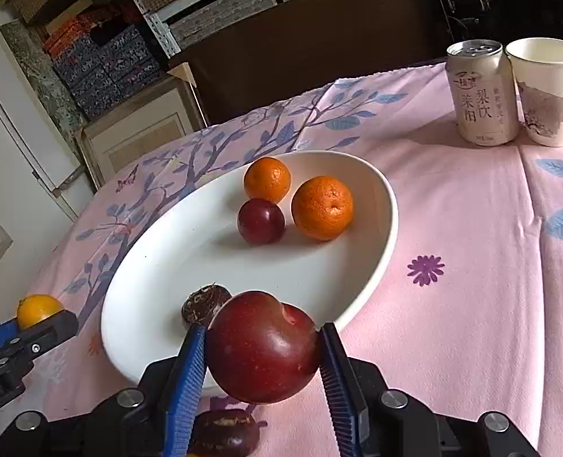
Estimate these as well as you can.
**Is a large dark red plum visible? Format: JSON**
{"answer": true}

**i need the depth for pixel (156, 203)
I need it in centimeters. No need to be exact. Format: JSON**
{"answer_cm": 48}

